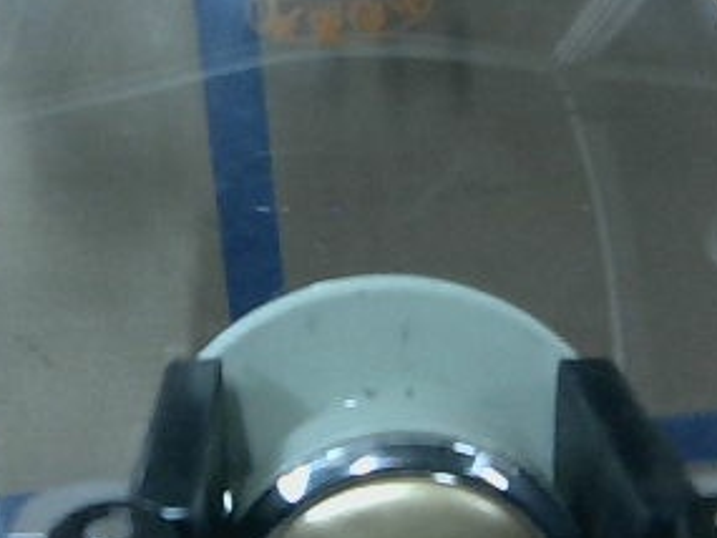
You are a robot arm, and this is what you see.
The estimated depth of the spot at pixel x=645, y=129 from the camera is 8 inches.
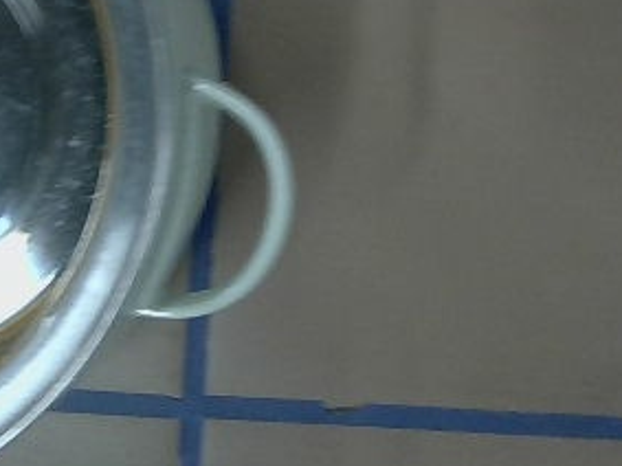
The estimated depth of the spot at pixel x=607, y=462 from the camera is 18 inches.
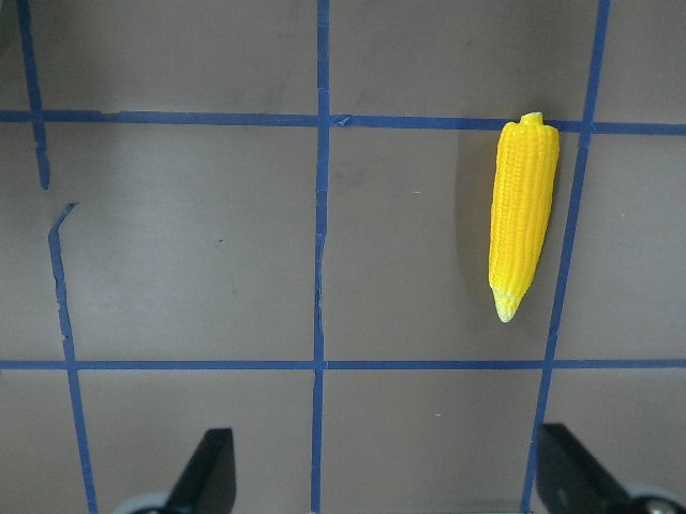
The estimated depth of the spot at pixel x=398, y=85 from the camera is 17 inches.
